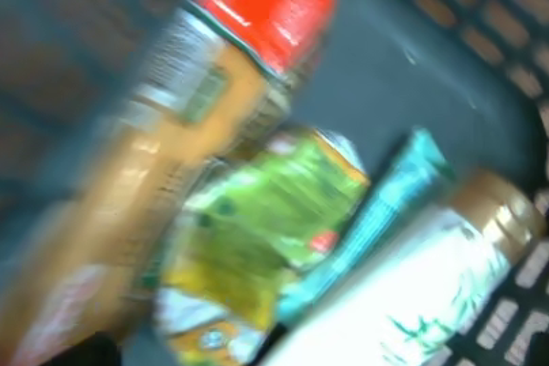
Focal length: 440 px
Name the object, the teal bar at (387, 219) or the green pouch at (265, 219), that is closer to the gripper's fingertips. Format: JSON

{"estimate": "green pouch"}

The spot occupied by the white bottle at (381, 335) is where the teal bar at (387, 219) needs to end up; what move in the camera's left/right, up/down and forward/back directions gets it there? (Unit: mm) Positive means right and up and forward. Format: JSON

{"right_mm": -8, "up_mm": -52, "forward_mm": -33}

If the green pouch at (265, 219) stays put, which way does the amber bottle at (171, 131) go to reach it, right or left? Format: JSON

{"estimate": "right"}

